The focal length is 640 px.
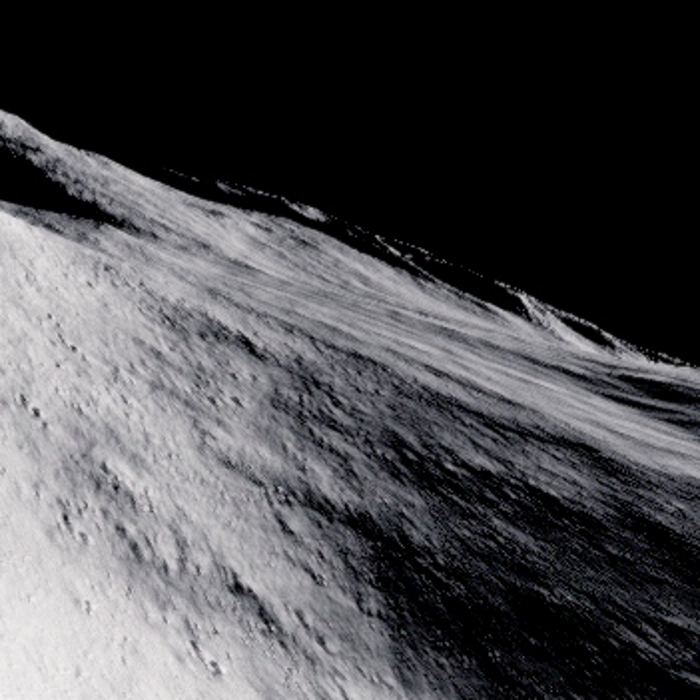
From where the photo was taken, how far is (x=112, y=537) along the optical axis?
2888 cm

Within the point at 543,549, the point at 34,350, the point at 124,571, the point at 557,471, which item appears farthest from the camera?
the point at 557,471

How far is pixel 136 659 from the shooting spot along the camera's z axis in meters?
22.8

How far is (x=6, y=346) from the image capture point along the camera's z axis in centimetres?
3641

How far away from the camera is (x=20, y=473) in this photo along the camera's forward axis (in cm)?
2774

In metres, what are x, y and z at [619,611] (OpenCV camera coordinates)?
(17.35, 17.36, 47.49)

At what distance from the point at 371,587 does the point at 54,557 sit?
20569 mm

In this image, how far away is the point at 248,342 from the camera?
7183 cm

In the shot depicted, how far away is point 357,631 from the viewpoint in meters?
35.3

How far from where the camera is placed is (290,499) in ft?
143

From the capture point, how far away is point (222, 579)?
32076 mm

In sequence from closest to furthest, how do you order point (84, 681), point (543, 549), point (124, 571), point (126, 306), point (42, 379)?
point (84, 681) < point (124, 571) < point (42, 379) < point (543, 549) < point (126, 306)

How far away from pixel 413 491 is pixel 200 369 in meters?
20.7

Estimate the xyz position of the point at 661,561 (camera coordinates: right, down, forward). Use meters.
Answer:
(23.94, 16.67, 56.86)

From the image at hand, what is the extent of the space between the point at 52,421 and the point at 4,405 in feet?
9.37

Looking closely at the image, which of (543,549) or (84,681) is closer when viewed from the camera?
(84,681)

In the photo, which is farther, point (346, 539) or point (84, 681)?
point (346, 539)

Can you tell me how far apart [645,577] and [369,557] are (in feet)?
77.2

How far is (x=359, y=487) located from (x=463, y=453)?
1882 cm

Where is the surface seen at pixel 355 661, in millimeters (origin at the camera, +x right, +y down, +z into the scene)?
(-9, 15447, 33161)

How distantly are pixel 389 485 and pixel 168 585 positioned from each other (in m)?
26.3

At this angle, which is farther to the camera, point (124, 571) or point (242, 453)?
point (242, 453)

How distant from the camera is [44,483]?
1122 inches
